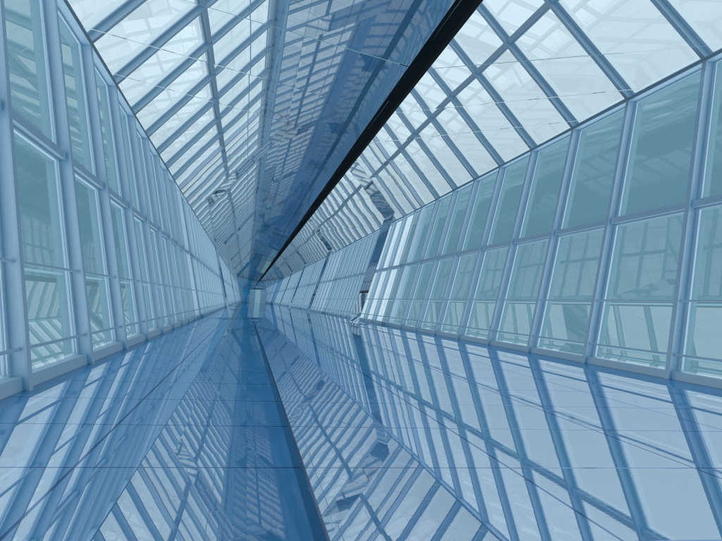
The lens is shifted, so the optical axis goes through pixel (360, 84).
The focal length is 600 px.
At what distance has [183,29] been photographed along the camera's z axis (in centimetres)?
815

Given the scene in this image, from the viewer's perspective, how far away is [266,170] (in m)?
15.5

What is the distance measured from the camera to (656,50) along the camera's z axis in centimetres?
831

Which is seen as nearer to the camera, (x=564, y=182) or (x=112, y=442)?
(x=112, y=442)

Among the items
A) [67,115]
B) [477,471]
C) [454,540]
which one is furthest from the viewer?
[67,115]

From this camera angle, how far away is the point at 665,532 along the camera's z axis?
2138mm

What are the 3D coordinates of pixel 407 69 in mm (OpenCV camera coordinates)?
(624, -203, 7946)

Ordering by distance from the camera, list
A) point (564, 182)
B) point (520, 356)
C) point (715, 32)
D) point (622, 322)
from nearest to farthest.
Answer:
point (715, 32) < point (520, 356) < point (564, 182) < point (622, 322)

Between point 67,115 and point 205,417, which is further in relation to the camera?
point 67,115

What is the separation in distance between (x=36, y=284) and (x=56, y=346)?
105 inches

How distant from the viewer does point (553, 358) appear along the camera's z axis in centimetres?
984

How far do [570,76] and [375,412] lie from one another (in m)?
6.07

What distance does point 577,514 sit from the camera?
90.2 inches

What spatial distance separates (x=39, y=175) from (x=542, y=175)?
28183 mm

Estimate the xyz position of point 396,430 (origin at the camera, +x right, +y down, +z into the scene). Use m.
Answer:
(0.22, 2.14, 3.70)

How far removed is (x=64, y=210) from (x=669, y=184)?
4272cm

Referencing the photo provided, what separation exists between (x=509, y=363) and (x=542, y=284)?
321 centimetres

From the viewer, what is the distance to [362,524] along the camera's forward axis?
2.09m

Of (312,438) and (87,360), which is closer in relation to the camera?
(312,438)

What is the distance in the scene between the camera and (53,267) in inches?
229

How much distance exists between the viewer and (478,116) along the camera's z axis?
10.5 metres

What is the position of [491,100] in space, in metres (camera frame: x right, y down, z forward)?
(2.09, 0.25, 9.57)

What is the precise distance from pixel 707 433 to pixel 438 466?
2.32m
